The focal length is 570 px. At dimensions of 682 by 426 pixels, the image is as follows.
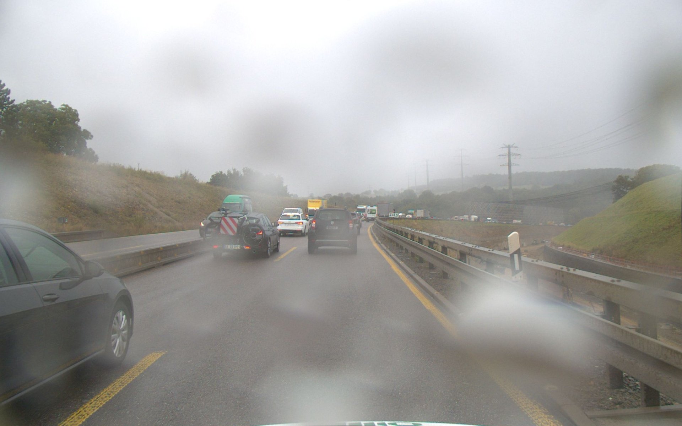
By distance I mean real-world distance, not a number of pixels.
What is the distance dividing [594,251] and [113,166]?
6763 centimetres

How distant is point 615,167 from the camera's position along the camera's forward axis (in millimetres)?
6361

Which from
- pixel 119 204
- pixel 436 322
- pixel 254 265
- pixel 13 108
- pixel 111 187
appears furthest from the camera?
pixel 13 108

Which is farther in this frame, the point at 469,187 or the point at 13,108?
the point at 13,108

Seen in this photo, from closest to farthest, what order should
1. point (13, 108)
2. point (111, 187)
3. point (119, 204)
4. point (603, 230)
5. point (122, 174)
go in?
point (603, 230) → point (119, 204) → point (111, 187) → point (122, 174) → point (13, 108)

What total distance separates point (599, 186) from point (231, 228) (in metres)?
12.2

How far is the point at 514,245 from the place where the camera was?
668 centimetres

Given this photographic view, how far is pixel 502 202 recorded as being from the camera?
22.0ft

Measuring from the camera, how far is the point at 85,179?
179 feet

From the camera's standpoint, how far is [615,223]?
6371 mm

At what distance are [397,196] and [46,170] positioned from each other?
34140 millimetres

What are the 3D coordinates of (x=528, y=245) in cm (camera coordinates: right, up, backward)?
(212, -40, -667)

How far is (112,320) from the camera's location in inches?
212

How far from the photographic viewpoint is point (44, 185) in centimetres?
4485

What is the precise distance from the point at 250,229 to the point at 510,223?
37.3ft

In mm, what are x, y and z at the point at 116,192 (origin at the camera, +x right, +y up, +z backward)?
(-22780, 1637, -56862)

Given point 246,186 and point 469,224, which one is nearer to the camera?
point 469,224

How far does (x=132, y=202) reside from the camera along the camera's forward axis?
57.1 metres

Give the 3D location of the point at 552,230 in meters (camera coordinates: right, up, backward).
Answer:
(2.37, -0.23, -6.61)

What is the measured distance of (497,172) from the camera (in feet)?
22.1

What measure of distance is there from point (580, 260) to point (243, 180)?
39.3ft

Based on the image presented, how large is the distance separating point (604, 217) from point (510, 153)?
1.27 metres

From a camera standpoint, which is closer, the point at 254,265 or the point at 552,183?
the point at 552,183
